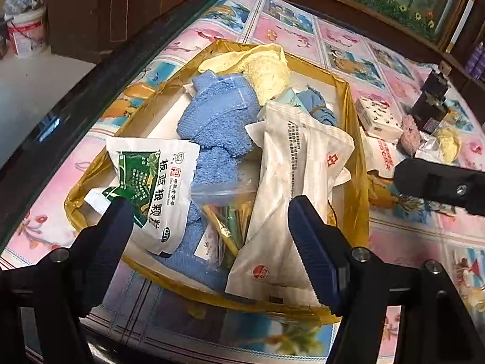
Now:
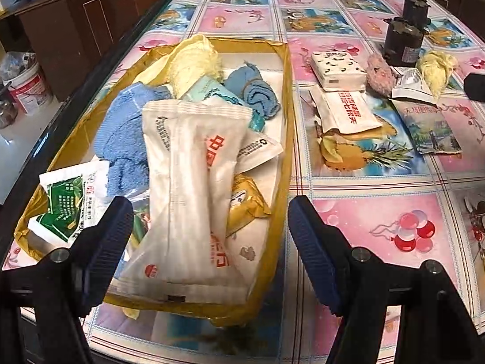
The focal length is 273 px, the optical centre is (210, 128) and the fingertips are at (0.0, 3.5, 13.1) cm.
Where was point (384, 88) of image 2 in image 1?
[412, 147]
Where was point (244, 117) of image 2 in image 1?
[349, 144]
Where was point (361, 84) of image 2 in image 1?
[396, 138]
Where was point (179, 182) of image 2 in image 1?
[312, 190]
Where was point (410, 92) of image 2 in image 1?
[428, 157]
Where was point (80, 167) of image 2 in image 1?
[158, 142]
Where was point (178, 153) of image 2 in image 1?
[313, 163]
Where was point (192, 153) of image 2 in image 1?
[323, 166]
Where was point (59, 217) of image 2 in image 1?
[135, 195]
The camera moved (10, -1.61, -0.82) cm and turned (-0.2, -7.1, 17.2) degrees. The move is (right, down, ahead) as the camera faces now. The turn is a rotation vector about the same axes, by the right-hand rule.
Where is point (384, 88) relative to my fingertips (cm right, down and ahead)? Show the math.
Match in image 1: (412, 147)
Lens distortion: too large to triangulate
Estimated depth: about 26.3 cm
Right of the camera: about 19.9 cm
Down from the camera: about -4.6 cm
From the fingertips = (right, down, depth) - fingertips = (19.9, -4.6, 26.3) - (0.0, 3.5, 13.1) = (19.9, -8.1, 13.2) cm
Between the fingers? no
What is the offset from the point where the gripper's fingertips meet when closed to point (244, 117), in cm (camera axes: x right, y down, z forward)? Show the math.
Match in image 1: (349, 144)
Lens distortion: too large to triangulate
Estimated depth: about 17.5 cm
Right of the camera = (x - centre x) * depth / focal length = (244 - 210) * 17.5 / 273 = 2.2 cm
Down from the camera = (y - centre y) * depth / focal length = (117 - 128) * 17.5 / 273 = -0.7 cm
From the fingertips = (right, down, depth) - fingertips = (2.2, -0.7, 17.5) - (0.0, 3.5, 13.1) = (2.2, -4.2, 4.4) cm
Between the fingers? no
